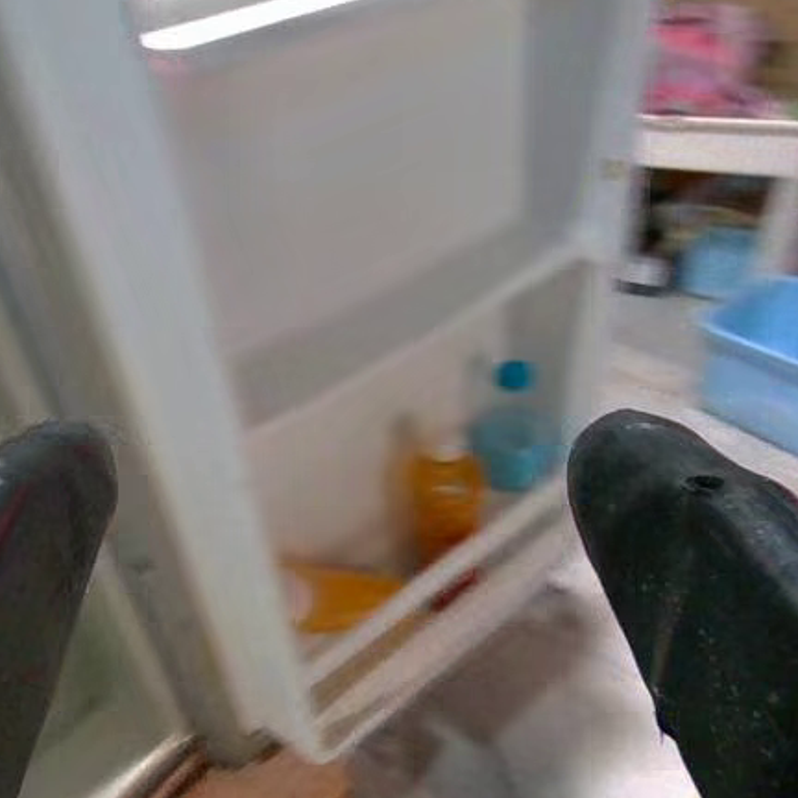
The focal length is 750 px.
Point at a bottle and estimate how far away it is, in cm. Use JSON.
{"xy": [510, 433], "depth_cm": 62.8}
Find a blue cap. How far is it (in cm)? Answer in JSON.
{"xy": [514, 374], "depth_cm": 59.8}
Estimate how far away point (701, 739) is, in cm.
7.4
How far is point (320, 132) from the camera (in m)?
0.415
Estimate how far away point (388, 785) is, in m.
0.821
